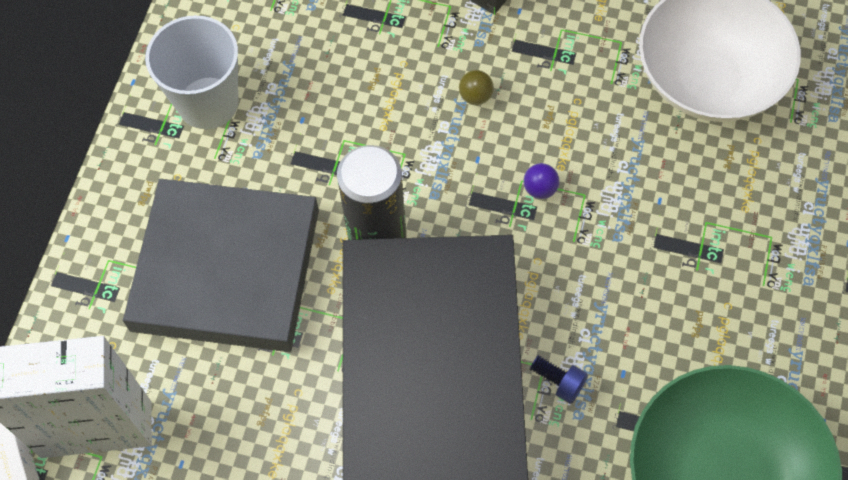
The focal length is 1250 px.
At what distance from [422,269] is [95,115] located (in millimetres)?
1001

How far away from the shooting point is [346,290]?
105.5cm

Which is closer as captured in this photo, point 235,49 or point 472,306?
point 472,306

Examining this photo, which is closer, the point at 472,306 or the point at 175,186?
the point at 472,306

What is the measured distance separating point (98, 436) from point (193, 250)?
184mm

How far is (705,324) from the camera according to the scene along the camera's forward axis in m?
1.10

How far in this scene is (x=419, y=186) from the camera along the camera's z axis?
1163mm

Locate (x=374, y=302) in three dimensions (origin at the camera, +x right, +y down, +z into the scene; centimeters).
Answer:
(-4.1, 5.2, 105.0)

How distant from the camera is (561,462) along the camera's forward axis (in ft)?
3.45

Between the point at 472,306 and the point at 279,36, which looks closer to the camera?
the point at 472,306

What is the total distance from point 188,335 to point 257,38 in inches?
12.52

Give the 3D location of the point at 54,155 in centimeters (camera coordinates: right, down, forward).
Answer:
(-55.3, -12.6, 187.6)

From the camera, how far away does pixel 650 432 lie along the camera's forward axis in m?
1.04

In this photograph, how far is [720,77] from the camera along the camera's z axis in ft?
3.94

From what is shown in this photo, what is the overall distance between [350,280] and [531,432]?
0.658 feet

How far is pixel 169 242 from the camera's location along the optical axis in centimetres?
111.1

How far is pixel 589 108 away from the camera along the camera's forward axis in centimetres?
119.4
